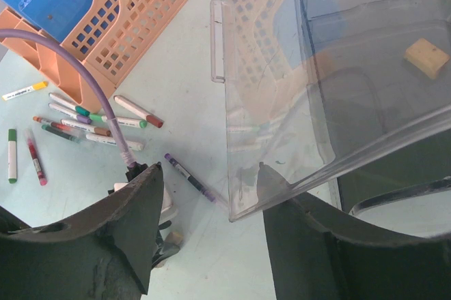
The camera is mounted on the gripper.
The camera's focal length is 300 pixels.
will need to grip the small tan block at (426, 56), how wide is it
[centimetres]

Maybe 3.5 centimetres.

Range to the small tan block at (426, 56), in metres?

Maybe 0.286 metres.

